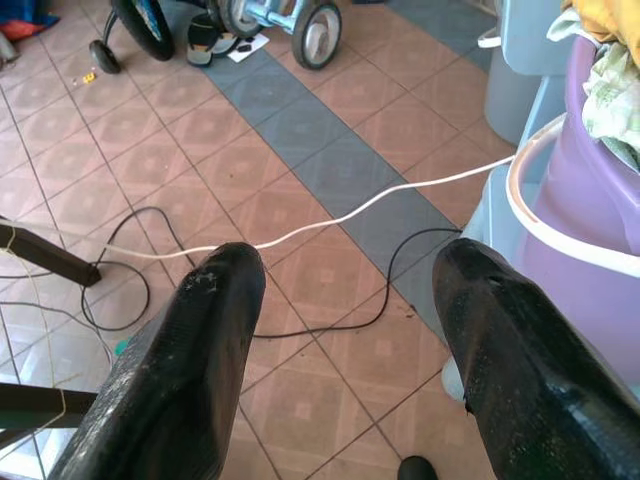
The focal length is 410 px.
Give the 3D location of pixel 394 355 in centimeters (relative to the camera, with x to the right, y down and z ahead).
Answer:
(14.2, 23.9, 83.2)

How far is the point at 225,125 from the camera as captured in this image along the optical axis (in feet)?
3.82

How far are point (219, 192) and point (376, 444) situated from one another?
2.308ft

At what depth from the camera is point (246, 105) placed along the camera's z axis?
1.19 metres

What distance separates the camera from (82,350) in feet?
3.08

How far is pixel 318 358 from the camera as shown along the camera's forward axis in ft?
2.80

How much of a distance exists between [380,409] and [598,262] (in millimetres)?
640

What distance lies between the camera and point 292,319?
897 millimetres

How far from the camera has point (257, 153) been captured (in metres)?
1.10

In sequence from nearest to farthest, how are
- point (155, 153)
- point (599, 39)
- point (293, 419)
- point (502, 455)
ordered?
1. point (502, 455)
2. point (599, 39)
3. point (293, 419)
4. point (155, 153)

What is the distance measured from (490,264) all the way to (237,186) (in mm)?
1030

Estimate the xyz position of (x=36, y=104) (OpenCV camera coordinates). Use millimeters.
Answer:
(-961, -448, 1337)

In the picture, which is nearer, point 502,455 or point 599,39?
point 502,455

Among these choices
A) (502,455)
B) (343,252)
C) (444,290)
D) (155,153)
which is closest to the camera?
(502,455)

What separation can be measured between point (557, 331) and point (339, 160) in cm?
101.5

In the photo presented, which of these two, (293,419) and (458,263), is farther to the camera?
(293,419)

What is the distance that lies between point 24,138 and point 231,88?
68.9 cm

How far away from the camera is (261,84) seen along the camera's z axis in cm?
121.2

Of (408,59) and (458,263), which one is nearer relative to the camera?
(458,263)

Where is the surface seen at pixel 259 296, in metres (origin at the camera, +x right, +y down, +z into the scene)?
(-0.017, 0.015, 0.104)

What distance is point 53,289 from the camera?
1021mm

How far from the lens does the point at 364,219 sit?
971 mm

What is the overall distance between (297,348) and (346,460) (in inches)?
9.24
